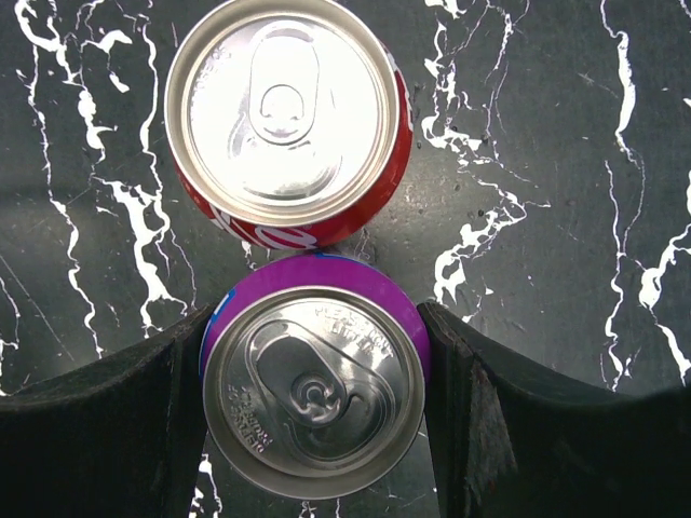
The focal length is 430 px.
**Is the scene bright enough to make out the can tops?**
Yes, they are clearly visible.

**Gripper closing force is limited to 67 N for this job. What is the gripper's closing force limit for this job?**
67 N

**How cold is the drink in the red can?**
Can't tell from the photo.

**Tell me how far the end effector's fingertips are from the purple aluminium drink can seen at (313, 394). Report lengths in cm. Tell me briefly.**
Looks like 5.2 centimetres.

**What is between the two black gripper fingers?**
The purple can.

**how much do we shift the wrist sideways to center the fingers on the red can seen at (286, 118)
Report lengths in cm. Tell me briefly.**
Maybe 0.5 centimetres left.

